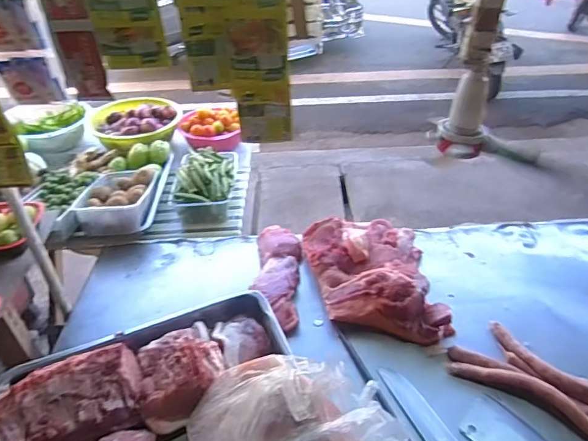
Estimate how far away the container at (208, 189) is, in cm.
125.8
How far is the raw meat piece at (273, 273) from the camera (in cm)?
102.3
